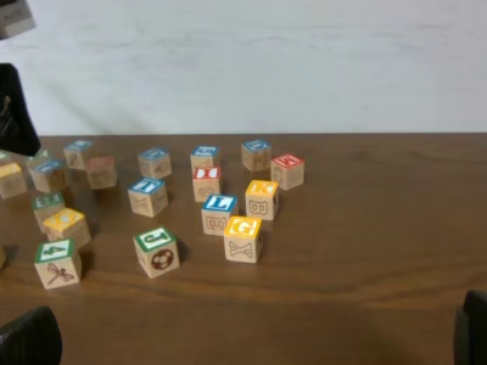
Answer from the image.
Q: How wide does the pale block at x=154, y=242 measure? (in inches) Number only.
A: 1.4
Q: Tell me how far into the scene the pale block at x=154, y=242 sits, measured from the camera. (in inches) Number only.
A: 13.6
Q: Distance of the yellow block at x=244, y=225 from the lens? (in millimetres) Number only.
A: 358
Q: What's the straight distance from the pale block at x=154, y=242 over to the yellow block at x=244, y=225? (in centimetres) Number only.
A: 8.1
